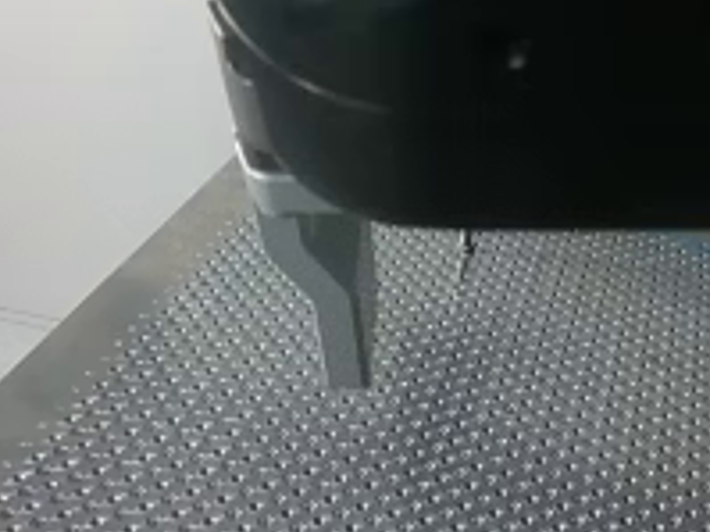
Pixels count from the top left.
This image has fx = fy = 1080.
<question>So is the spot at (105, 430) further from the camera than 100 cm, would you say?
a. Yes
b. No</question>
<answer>b</answer>
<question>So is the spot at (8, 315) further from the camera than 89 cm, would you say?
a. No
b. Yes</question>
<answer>b</answer>
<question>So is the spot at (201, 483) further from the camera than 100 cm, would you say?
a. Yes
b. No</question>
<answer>b</answer>
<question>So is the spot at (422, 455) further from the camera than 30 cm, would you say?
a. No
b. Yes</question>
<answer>b</answer>
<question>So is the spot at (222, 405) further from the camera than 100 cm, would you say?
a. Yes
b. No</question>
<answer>b</answer>
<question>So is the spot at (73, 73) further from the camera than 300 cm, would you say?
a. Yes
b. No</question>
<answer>b</answer>
